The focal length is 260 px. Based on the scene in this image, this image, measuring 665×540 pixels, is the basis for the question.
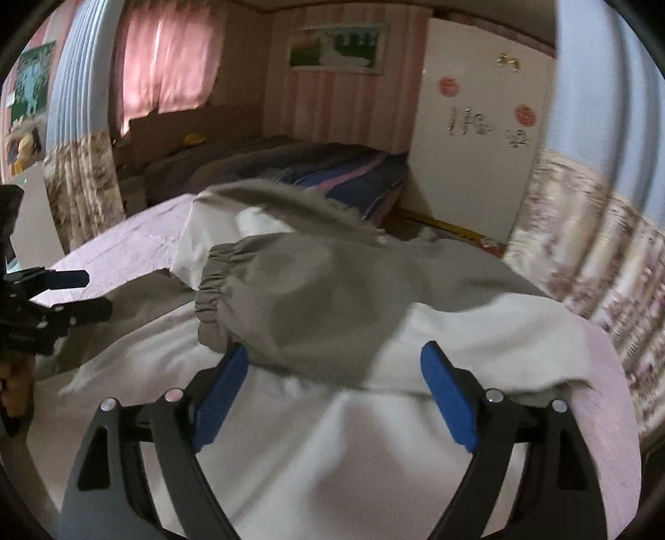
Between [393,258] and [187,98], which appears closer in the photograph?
[393,258]

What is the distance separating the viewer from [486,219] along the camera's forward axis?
211.4cm

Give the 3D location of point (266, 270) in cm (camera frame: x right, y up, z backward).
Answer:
(-5.4, 0.2, -20.2)

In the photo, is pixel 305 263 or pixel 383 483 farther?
pixel 305 263

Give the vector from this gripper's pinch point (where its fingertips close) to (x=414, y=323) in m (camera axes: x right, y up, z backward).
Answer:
(0.060, -0.001, -0.055)

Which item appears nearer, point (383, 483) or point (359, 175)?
point (383, 483)

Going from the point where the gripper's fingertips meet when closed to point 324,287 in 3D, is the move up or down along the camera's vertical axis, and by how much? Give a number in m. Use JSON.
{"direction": "up", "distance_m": 0.025}

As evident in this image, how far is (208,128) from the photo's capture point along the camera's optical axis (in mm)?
2370

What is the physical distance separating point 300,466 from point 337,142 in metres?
3.27

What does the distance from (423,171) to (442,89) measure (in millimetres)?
838

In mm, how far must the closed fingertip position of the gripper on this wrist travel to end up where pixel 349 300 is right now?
72

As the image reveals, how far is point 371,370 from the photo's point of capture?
16.2cm

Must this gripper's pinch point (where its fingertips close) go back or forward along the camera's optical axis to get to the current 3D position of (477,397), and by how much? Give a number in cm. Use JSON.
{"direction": "back", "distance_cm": 6.2}

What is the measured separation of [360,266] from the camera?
231 mm

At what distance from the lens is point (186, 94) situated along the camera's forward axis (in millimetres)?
1931

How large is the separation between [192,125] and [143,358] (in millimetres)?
2932

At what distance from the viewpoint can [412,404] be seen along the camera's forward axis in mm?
170

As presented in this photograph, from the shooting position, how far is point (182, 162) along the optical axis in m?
1.67

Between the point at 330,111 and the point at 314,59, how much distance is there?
788 millimetres

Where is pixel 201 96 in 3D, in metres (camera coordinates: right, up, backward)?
(-1.498, 2.014, -2.109)

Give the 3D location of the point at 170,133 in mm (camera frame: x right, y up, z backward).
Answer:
(-1662, 1425, -1926)

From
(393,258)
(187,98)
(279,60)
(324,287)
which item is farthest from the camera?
(279,60)

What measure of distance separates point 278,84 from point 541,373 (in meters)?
3.82

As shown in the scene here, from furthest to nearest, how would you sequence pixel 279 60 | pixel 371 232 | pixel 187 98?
1. pixel 279 60
2. pixel 187 98
3. pixel 371 232

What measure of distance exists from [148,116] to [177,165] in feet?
2.67

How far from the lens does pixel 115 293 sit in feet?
0.69

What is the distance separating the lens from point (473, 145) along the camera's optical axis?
1.84m
